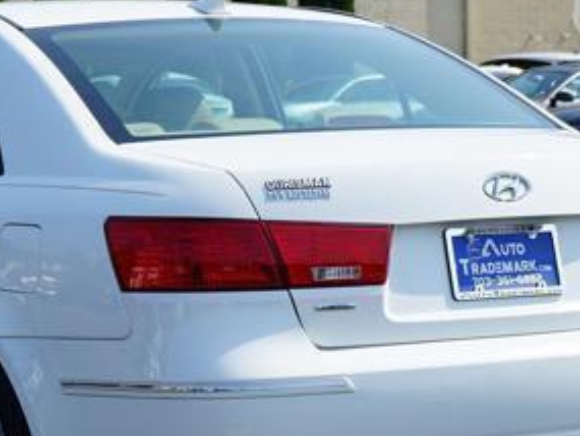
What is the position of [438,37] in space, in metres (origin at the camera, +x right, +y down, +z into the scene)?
(3.51, -4.27, 53.36)

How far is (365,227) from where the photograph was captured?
5403 mm

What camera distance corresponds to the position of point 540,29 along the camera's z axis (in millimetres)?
55338

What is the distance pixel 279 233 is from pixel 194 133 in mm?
659

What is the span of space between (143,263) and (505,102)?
165 centimetres

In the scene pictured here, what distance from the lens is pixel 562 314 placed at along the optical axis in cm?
565

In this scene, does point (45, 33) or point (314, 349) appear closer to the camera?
point (314, 349)

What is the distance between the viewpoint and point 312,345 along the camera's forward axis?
5.31 meters

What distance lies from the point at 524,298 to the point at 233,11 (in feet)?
5.41

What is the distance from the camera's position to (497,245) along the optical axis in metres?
5.60

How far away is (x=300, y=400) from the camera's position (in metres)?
5.25

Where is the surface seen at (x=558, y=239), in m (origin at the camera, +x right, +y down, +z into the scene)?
(0.68, 0.05, 5.71)

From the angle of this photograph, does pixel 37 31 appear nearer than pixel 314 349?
No

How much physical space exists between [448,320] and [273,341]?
47cm

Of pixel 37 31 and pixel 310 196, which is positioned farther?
pixel 37 31

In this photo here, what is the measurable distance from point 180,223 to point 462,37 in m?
49.2

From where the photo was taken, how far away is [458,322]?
548 centimetres

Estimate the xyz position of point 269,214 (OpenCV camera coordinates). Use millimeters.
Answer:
(-49, -7, 5331)

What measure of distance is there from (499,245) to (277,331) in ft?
2.19

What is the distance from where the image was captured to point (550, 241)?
569 centimetres

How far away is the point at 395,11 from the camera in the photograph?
52.8m
